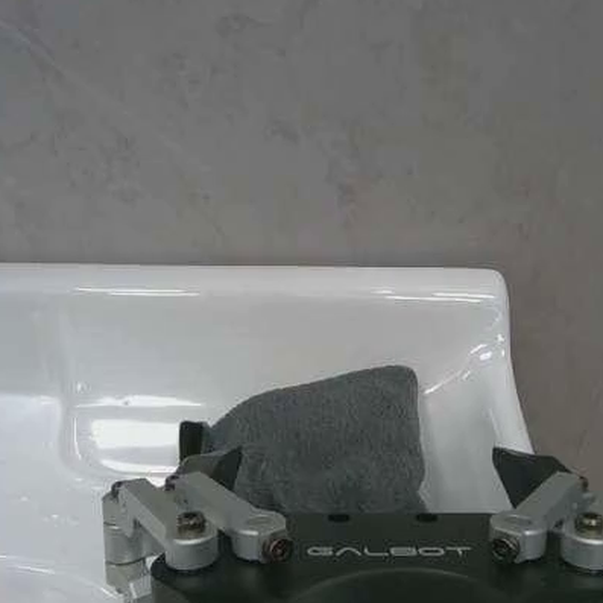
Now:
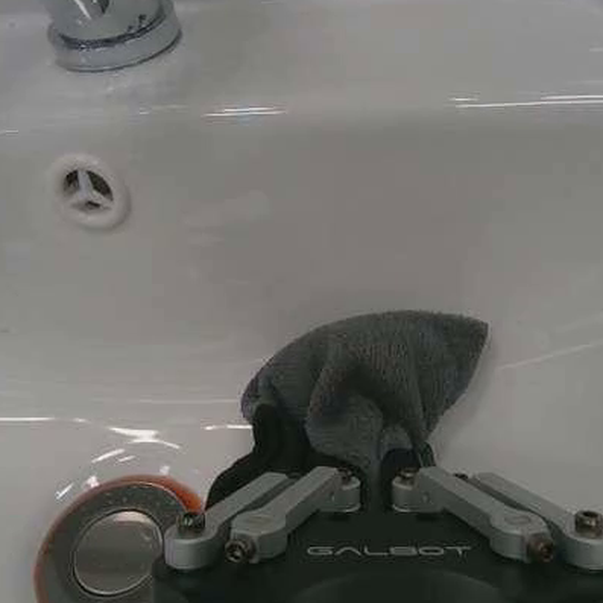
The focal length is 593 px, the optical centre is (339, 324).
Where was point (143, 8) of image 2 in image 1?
out of view
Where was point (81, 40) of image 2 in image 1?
out of view
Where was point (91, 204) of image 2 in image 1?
out of view
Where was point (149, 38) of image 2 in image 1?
out of view
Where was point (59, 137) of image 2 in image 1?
out of view
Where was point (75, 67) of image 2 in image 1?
out of view
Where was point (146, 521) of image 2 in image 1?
out of view
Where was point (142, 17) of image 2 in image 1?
out of view
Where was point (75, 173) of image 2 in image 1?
out of view
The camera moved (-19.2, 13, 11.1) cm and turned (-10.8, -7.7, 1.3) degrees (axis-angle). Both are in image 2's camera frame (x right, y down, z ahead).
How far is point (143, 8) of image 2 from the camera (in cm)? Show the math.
In image 1: out of view, so can't triangulate
Depth by eye ≈ 21.1 cm
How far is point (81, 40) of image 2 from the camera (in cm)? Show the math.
In image 1: out of view, so can't triangulate
Depth by eye ≈ 21.1 cm
